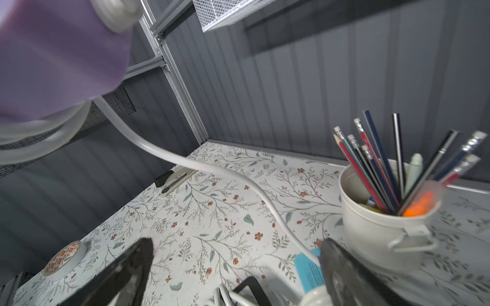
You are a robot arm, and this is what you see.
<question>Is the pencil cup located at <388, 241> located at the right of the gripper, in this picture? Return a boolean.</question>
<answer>True</answer>
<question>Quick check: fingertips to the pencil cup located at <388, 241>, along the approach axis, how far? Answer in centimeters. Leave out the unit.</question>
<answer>6.6</answer>
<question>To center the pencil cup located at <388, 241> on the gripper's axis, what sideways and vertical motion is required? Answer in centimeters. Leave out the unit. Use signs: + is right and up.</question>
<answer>[16.7, -8.1]</answer>
